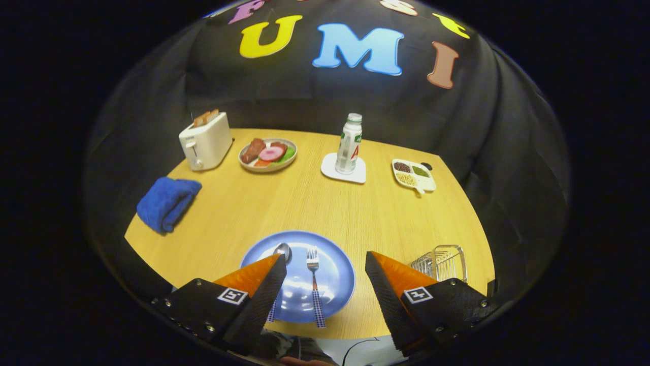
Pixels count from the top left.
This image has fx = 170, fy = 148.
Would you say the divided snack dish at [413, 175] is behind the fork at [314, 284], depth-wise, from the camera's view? yes
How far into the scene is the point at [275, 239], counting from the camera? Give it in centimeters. 28.8 centimeters
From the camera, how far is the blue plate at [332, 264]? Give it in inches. 10.6 inches
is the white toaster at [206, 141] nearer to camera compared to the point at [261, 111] yes
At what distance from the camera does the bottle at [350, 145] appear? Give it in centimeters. 43.7 centimeters
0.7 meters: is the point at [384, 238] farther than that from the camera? no
